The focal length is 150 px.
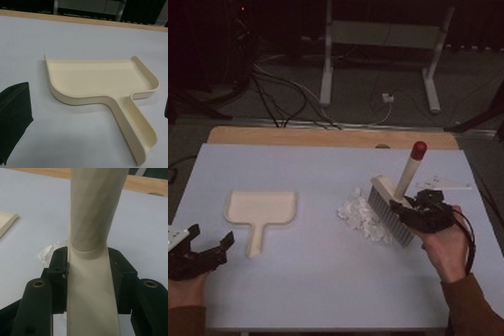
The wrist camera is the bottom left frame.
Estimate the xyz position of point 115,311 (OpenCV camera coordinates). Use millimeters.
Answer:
(15, 29, 76)

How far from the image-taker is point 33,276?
0.825ft

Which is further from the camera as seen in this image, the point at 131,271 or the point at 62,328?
the point at 62,328

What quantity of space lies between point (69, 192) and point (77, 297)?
344 millimetres

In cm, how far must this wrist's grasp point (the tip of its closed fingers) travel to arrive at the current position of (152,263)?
18.1

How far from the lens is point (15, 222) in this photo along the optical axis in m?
0.329

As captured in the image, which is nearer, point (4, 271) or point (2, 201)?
point (4, 271)

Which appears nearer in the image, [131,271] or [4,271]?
[131,271]

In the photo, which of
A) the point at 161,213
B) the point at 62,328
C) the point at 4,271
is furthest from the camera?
the point at 161,213

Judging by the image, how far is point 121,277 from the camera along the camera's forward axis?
0.261 ft

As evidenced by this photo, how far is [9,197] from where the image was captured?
38.3 centimetres

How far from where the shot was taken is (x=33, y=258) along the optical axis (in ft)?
0.894

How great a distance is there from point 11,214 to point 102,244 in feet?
1.051

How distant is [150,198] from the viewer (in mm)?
342

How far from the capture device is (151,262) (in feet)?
0.840

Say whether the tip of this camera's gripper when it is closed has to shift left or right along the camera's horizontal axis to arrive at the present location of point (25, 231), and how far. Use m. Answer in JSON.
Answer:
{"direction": "left", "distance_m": 0.122}

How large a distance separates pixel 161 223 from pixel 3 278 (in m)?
0.307

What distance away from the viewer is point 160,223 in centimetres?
30.2

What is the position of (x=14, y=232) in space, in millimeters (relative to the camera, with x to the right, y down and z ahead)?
(-149, -43, 312)

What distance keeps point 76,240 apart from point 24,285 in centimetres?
19.1

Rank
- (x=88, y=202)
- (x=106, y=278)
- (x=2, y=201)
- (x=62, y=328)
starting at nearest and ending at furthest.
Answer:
(x=88, y=202) → (x=106, y=278) → (x=62, y=328) → (x=2, y=201)

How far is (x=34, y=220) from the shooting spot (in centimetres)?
32.9

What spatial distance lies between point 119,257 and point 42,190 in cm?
36.4

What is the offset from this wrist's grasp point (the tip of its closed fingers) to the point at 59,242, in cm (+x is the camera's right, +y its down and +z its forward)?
(-4.5, -2.6, 17.3)

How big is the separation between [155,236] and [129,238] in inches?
1.82

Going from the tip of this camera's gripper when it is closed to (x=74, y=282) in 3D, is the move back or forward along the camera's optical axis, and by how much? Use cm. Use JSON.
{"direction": "back", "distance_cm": 2.9}

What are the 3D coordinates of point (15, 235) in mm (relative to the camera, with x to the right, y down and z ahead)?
(-144, -34, 306)
